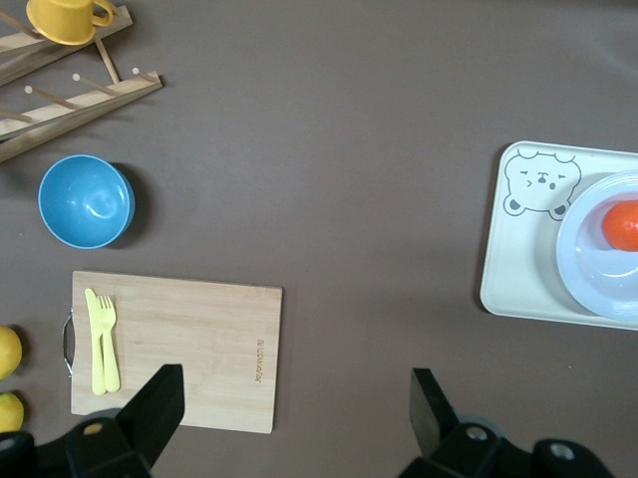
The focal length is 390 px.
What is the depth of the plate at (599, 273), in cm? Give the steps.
Physical span ≈ 19.9 cm
Edge pixels: (597, 182), (597, 313)
Span in pixels = 313 - 182 = 131 px
Depth = focal length × physical span / span in pixels = 390 × 19.9 / 131 = 59.2 cm
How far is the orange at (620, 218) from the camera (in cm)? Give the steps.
Physical span ≈ 6.7 cm
Edge pixels: (620, 202), (620, 249)
Span in pixels = 249 - 202 = 47 px
Depth = focal length × physical span / span in pixels = 390 × 6.7 / 47 = 55.6 cm
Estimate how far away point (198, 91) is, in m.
0.579
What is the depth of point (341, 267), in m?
0.600
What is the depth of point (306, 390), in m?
0.619
